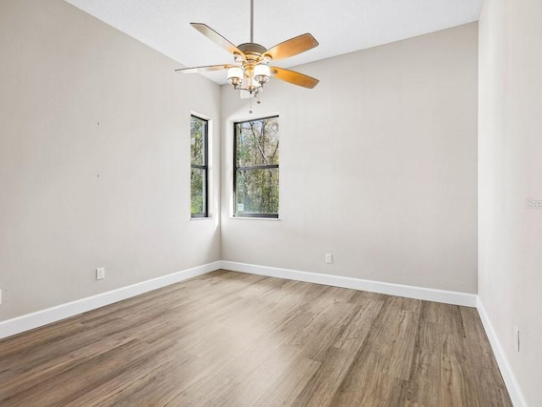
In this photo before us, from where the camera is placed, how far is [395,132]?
3.48 m

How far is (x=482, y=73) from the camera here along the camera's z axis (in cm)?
280

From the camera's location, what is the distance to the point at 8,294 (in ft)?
8.22

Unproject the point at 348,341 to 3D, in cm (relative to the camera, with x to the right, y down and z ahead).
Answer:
(62, 111, 238)

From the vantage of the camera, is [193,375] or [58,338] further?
[58,338]

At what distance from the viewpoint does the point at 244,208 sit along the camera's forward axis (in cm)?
482

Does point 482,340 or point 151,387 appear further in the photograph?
point 482,340

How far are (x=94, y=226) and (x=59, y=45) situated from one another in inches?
69.0

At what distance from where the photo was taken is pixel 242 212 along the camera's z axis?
4835 millimetres

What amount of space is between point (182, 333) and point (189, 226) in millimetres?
1957

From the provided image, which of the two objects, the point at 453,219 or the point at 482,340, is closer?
the point at 482,340

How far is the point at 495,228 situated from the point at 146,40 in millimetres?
4024

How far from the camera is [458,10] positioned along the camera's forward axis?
2.90 m

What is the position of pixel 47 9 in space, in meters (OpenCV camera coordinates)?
(-2.02, -1.76, 2.73)

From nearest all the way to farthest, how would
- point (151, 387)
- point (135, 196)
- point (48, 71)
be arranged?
1. point (151, 387)
2. point (48, 71)
3. point (135, 196)

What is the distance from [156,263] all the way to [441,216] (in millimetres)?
3449

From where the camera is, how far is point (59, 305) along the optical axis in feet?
9.33

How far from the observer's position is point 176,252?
4099mm

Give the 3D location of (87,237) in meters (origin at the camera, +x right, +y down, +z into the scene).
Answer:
(-1.87, 0.35, 3.06)

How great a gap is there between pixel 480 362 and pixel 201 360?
1959 millimetres

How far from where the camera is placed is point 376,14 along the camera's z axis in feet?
9.82

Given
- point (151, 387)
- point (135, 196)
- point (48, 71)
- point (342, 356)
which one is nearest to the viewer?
point (151, 387)

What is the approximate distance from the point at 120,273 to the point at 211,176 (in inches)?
76.8
